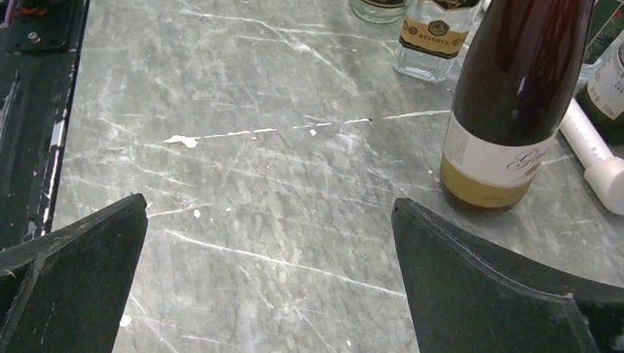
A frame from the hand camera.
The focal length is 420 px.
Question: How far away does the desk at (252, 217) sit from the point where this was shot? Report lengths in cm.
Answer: 38.9 centimeters

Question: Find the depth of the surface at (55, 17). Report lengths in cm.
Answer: 48.6 centimeters

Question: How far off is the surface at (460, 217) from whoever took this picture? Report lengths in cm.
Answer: 40.2 centimeters

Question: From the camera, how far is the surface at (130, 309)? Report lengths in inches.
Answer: 13.5 inches

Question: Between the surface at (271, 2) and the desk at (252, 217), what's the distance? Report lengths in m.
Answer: 0.297 meters

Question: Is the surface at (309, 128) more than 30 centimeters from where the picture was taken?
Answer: yep

